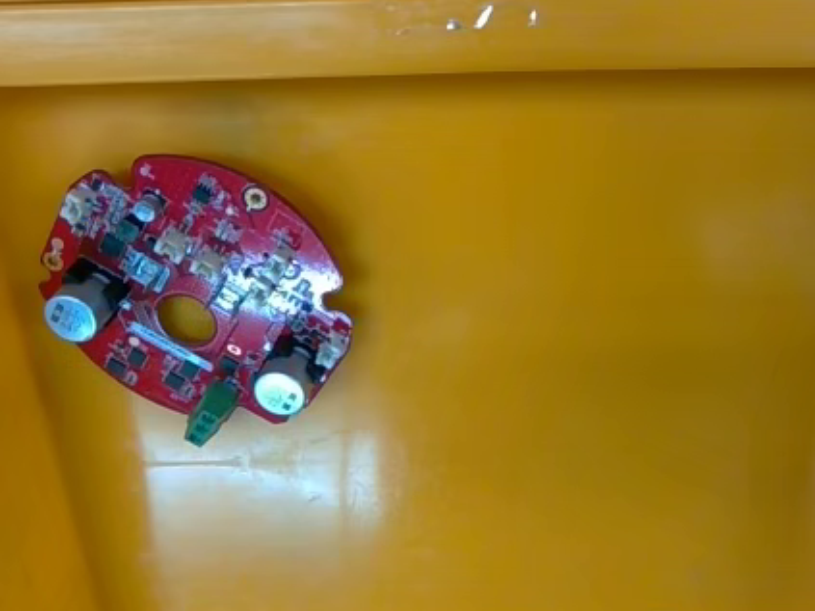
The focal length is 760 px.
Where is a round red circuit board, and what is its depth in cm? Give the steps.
Location: (193, 297)
Opposite edges: (58, 218), (340, 359)
Apparent size = √((340 − 58)² + (359 − 218)²) = 315 px
Physical size ≈ 9.0 cm
Distance from the camera = focal length × physical size ÷ apparent size = 760 × 9.0 ÷ 315 = 21.7 cm
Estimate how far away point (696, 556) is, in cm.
27.8
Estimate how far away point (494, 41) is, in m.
0.14
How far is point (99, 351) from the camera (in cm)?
23.8
